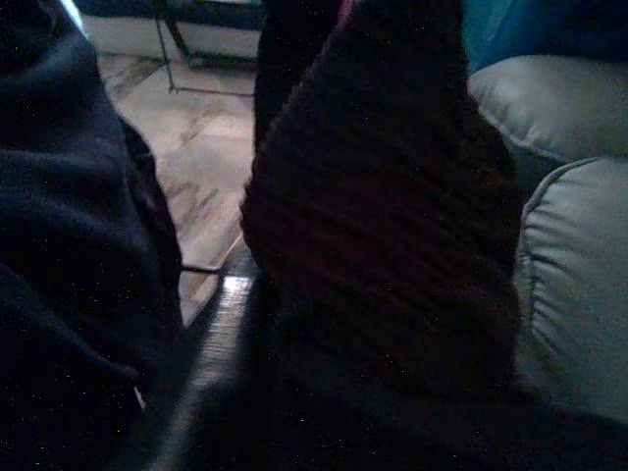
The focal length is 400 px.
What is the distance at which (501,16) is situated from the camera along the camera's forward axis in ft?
1.54

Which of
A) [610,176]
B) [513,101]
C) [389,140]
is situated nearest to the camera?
[389,140]

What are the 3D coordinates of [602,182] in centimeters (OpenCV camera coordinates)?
(20.7, -3.5, 28.5)

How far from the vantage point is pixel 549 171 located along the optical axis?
33.9 centimetres

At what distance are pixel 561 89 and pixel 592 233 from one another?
0.603ft

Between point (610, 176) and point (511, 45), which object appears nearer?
point (610, 176)

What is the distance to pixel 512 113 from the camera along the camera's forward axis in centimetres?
38.6

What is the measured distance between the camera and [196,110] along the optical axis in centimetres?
108.1

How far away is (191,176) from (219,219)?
0.473 feet

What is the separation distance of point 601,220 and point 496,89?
0.21 meters

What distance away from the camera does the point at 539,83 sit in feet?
1.29

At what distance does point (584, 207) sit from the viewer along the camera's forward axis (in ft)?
0.91

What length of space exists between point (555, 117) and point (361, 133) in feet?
1.23

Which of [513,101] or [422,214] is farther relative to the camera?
[513,101]

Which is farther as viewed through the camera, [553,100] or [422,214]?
[553,100]

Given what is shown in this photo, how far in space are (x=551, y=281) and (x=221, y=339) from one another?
269mm

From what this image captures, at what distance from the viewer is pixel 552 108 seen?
1.194 ft

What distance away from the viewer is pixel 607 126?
1.084 feet

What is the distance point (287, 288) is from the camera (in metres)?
0.06

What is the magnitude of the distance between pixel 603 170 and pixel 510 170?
11.42 inches

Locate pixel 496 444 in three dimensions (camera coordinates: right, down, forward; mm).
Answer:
(28, 32, 60)

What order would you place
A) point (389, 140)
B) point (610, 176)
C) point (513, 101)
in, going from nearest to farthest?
1. point (389, 140)
2. point (610, 176)
3. point (513, 101)

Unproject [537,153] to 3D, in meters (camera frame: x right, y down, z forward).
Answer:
(0.197, -0.068, 0.350)
